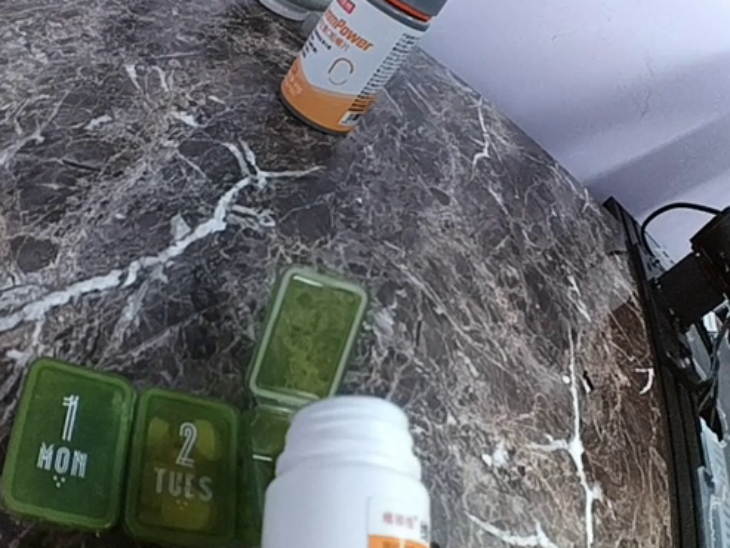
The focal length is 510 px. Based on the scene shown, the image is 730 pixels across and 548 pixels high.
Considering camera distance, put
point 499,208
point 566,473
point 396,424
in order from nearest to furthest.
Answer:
point 396,424, point 566,473, point 499,208

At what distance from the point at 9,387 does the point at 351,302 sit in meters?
0.10

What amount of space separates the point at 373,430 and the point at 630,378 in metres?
0.33

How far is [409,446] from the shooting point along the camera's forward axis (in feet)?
0.31

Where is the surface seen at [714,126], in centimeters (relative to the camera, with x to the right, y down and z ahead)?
(46.3, -20.1, 54.7)

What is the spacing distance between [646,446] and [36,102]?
407mm

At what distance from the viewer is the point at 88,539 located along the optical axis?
0.345ft

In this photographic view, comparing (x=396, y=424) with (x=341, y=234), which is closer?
(x=396, y=424)

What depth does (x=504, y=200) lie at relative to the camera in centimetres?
39.1

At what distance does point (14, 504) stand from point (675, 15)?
715 mm

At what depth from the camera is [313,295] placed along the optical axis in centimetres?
14.3

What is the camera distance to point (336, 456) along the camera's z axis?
0.09m

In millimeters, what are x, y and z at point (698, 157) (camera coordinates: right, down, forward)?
(450, -162, 577)

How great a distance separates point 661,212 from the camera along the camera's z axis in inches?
24.51

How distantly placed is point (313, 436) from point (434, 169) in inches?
11.23

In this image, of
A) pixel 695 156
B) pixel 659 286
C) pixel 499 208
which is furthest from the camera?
pixel 695 156

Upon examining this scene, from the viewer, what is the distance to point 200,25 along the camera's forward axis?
301 mm

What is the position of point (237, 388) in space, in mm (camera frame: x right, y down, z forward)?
(-42, 38, 162)

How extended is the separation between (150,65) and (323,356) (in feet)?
0.65

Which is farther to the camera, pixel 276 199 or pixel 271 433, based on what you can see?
pixel 276 199

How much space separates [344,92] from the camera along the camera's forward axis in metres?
0.27

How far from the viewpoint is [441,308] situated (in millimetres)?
253

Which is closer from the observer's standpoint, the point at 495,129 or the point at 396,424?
the point at 396,424
